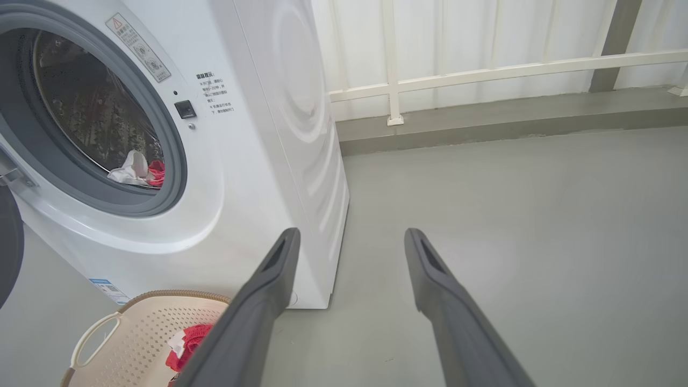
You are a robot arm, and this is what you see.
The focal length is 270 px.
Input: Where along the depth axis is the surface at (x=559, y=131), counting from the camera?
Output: roughly 102.9 centimetres
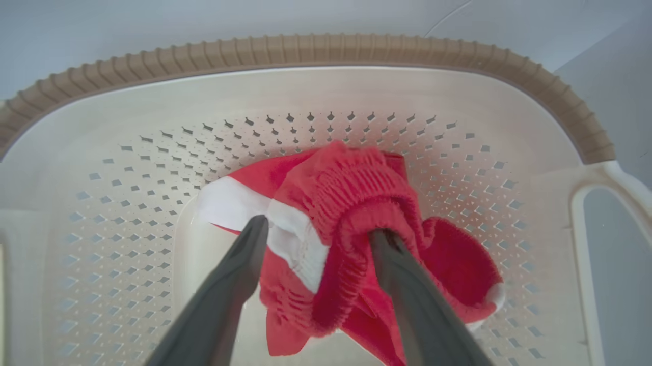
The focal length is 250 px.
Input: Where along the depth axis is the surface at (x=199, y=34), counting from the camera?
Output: roughly 16.7 centimetres
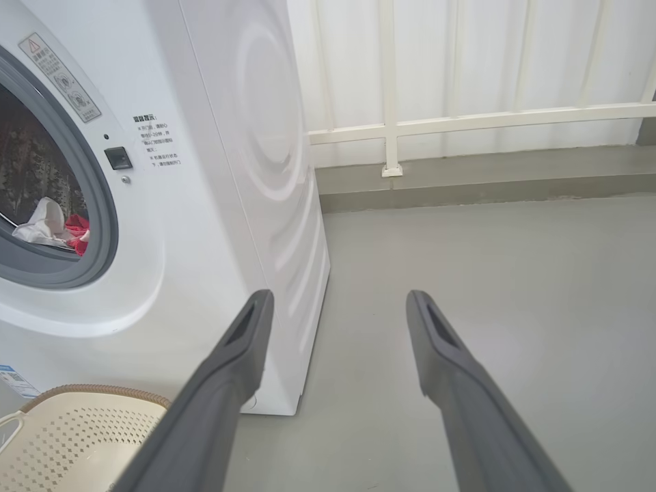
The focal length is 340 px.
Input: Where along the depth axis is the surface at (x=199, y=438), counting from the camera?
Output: roughly 5.8 centimetres
